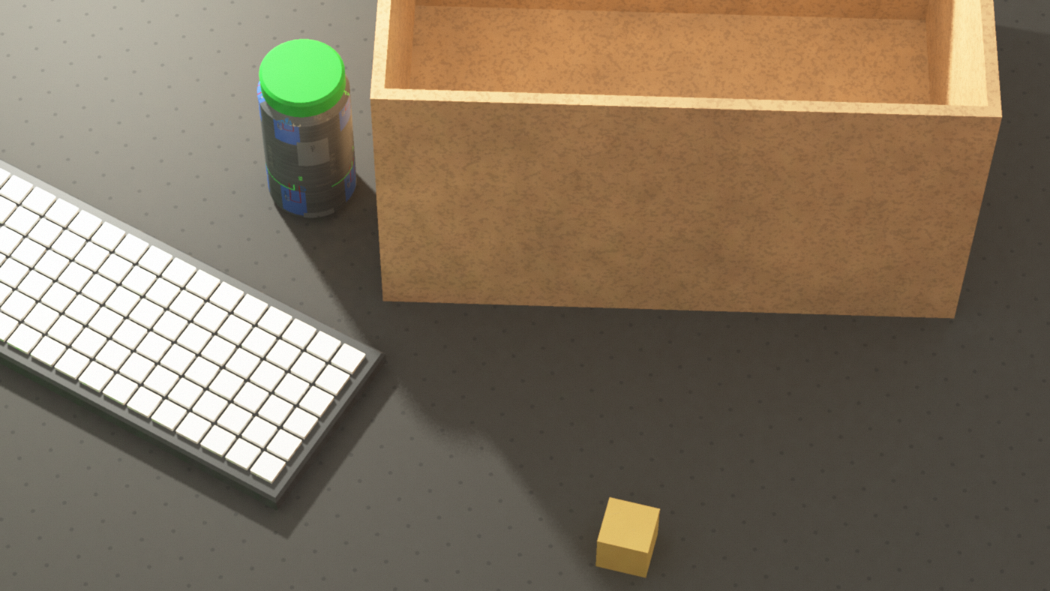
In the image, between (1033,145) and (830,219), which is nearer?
(830,219)

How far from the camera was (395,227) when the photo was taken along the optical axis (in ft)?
6.03

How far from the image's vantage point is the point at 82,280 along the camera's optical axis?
6.225 ft

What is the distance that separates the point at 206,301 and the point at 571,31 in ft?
1.12

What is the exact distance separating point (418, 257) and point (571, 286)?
0.10m

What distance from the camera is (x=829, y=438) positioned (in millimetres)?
1853

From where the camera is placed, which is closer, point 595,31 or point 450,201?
point 450,201

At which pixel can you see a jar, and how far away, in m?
(307,128), 1.857 m

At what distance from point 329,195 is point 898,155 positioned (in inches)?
15.65

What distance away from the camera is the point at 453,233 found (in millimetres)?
1842

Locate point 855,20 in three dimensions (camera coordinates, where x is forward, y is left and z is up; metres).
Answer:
(2.042, -0.235, 0.196)

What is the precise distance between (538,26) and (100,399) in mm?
427

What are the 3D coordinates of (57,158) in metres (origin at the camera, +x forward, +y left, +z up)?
(1.974, 0.322, 0.094)

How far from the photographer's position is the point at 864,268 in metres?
1.86

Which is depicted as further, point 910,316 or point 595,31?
point 595,31

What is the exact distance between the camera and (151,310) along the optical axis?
74.18 inches

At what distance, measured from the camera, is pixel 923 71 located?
2017mm

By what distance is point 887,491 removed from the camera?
72.09 inches
